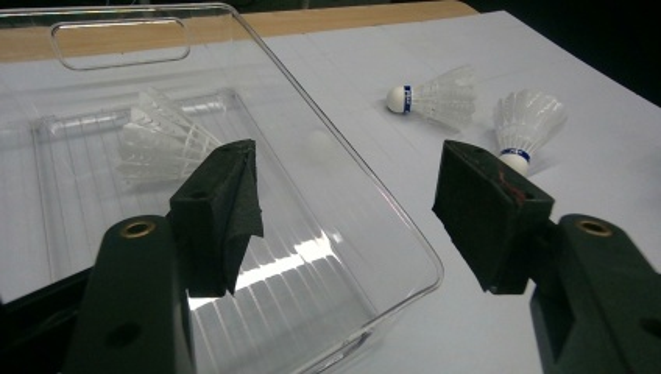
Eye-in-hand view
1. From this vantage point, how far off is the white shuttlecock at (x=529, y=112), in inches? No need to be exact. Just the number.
12
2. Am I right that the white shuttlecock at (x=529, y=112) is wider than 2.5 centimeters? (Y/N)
Y.
